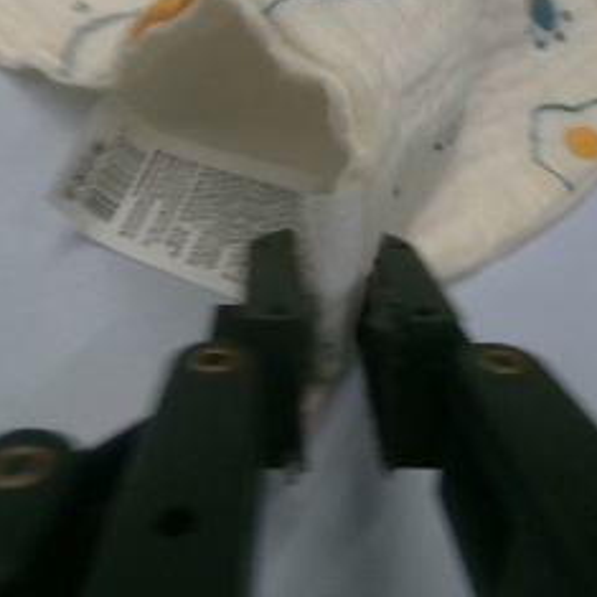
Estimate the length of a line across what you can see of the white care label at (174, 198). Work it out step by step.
Physical size ≈ 3.9 cm
Edge pixels: (72, 157), (260, 233)
Apparent size = √((260 - 72)² + (233 - 157)²) = 203 px
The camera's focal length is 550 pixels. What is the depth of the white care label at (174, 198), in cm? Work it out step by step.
Depth = focal length × physical size / apparent size = 550 × 3.9 / 203 = 10.6 cm
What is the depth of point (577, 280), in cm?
12.9
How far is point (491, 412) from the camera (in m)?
0.064
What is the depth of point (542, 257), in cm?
12.4
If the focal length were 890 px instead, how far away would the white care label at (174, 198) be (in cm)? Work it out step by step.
Depth = focal length × physical size / apparent size = 890 × 3.9 / 203 = 17.1 cm
